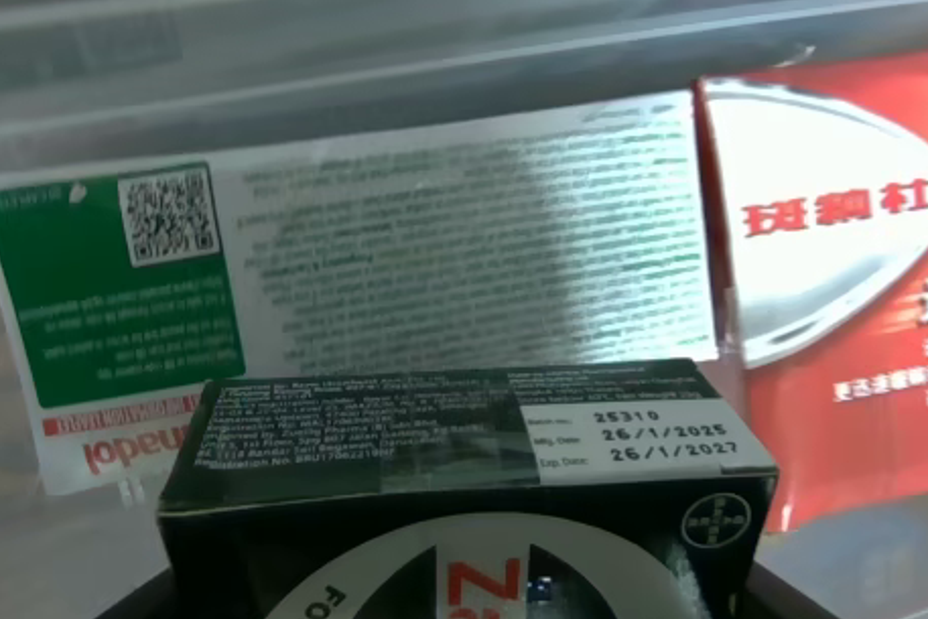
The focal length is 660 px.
**Would the green square box at pixel (106, 240) mostly fit inside a crop of the image's right half?**
No.

**Suppose the picture is rotated 360 degrees. Which side of the gripper would the barcode then be on, left or right?**
Left.

**Which side of the gripper, from the camera's view, would a correct description put the barcode on, right or left?**
Left.

